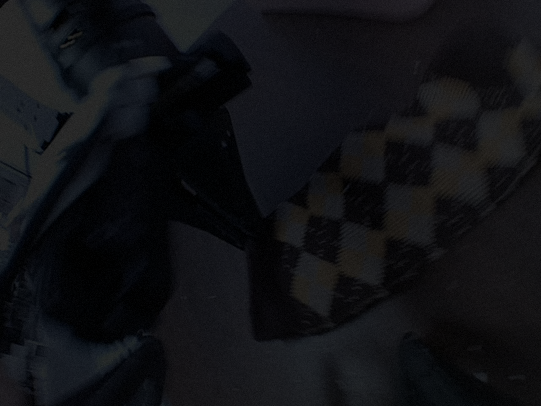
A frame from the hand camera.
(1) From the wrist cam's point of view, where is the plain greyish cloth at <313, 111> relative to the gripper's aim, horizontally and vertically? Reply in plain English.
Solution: 2.6 cm right and 6.7 cm up, then it's aligned.
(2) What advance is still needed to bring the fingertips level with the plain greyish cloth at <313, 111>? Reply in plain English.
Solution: Still 14.6 cm.
